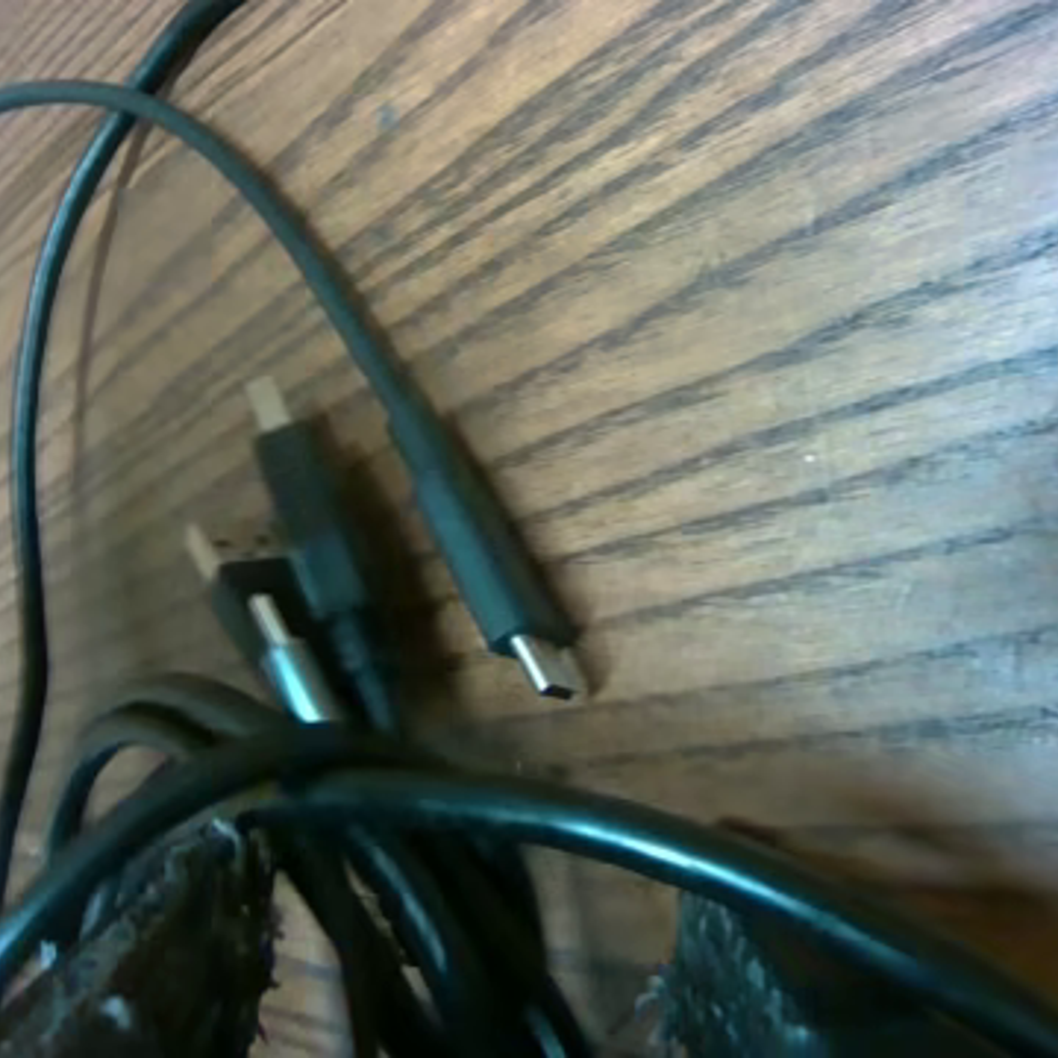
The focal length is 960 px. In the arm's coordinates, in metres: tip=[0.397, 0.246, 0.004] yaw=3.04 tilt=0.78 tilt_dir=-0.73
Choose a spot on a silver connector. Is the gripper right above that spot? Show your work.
Silver connector: at (548, 662)
Where the gripper would land: (583, 829)
Gap right in the image ≈ -0.003 m
Gap up in the image ≈ 0.020 m
Image right, in the arm's axes = (cos(yaw), sin(yaw)) = (cos(3.04), sin(3.04)) = (-0.995, 0.101)
Image up, in the arm's axes = (-sin(yaw), cos(yaw)) = (-0.101, -0.995)
Move = gap right × image right + gap up × image up = -0.003 × (-0.995, 0.101) + 0.020 × (-0.101, -0.995) = (0.001, -0.020) m
New position = tip + move = (0.397, 0.246) + (0.001, -0.020) = (0.398, 0.226) m
Distance to move = √(0.001² + (-0.020)²) = 0.02002 m
Lined up (within 0.02 m)? 0.02002 ≥ 0.02, so no
